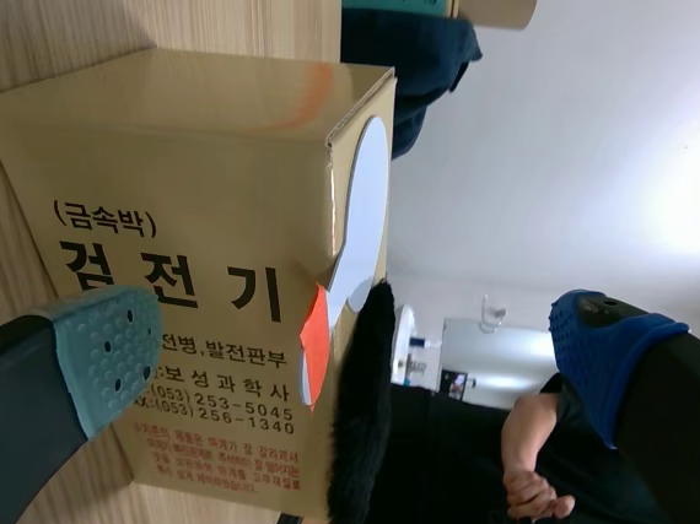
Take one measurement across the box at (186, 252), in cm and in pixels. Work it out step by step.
Real span ≈ 18.8 cm
Edges: (170, 488), (201, 54)
Apparent span = √((201 - 170)² + (488 - 54)²) = 435 px
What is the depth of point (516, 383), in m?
2.552
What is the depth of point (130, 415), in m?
0.193
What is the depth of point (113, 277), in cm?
15.2
